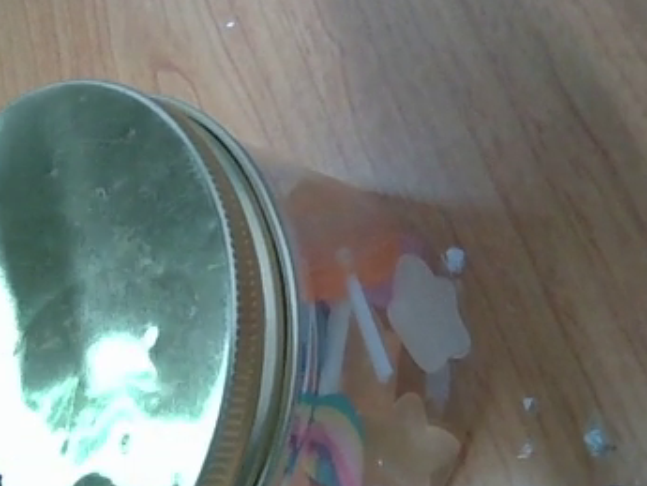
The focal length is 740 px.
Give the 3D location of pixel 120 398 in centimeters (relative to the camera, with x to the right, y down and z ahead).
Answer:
(-2.5, 2.0, 9.1)

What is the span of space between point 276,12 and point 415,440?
11.5 centimetres

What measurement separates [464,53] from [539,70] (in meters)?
0.017

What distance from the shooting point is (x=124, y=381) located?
0.091 m

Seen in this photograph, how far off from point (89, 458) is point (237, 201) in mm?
38

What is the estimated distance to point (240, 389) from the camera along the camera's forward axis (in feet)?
0.279

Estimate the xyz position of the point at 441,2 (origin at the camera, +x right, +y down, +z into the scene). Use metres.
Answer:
(0.025, -0.050, 0.156)

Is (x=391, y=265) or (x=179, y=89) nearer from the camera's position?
(x=391, y=265)

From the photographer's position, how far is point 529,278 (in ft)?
0.440

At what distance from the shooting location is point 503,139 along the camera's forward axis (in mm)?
142

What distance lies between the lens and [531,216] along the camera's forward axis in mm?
136

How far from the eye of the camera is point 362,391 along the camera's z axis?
0.107 metres

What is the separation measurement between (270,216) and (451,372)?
0.054 m

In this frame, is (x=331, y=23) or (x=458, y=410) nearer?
(x=458, y=410)

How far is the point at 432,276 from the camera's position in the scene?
135 millimetres

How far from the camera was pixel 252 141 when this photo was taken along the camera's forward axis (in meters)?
0.185

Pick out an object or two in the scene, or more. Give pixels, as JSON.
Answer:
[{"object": "clear glass jar", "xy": [413, 376]}]

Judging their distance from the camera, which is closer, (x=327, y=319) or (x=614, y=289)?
(x=327, y=319)
